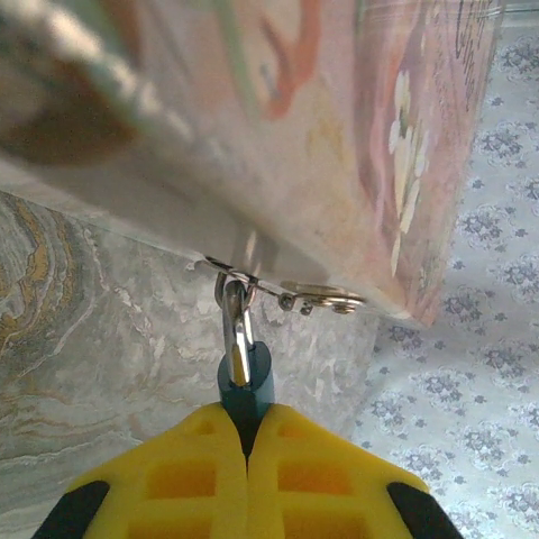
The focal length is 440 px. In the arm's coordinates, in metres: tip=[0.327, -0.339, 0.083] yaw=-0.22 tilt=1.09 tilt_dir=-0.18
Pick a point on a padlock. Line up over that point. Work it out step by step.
Padlock: pixel (245, 376)
Going straight down, the gripper lands at: (38, 352)
Gap right in the image ≈ 0.003 m
Gap up in the image ≈ 0.012 m, ignoring height (the point only appears below the landing spot because of the viewpoint)
Image right, in the arm's axes = (cos(yaw), sin(yaw)) = (cos(-0.22), sin(-0.22)) = (0.976, -0.218)
Image up, in the arm's axes = (-sin(yaw), cos(yaw)) = (0.218, 0.976)
Move = gap right × image right + gap up × image up = 0.003 × (0.976, -0.218) + 0.012 × (0.218, 0.976) = (0.006, 0.011) m
New position = tip + move = (0.327, -0.339) + (0.006, 0.011) = (0.333, -0.328) m
Length of the move = √(0.006² + 0.011²) = 0.013 m
Lined up before the move (within 0.02 m)? 0.013 < 0.02, so yes
